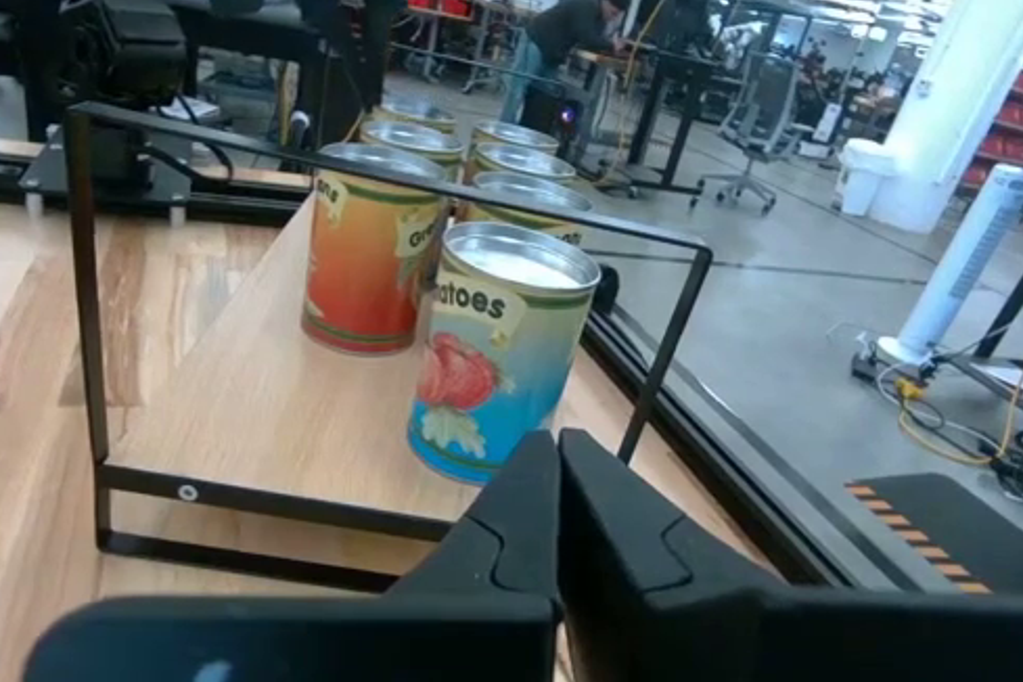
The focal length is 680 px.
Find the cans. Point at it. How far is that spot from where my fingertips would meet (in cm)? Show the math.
Where the fingertips would meet: at (553, 459), depth: about 10.9 cm
Cans: at (496, 344), depth: about 27.1 cm
Forward = object depth - fingertip depth = 27.1 - 10.9 = 16.2 cm
Right of the fingertips: about -0.7 cm
Down from the fingertips: about -1.9 cm
Distance = sqrt(forward^2 + right^2 + down^2) = sqrt(16.2^2 + (-0.7)^2 + (-1.9)^2) = 16.3 cm
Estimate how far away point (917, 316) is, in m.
3.072
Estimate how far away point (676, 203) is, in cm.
463.3
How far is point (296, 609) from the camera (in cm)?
3.4
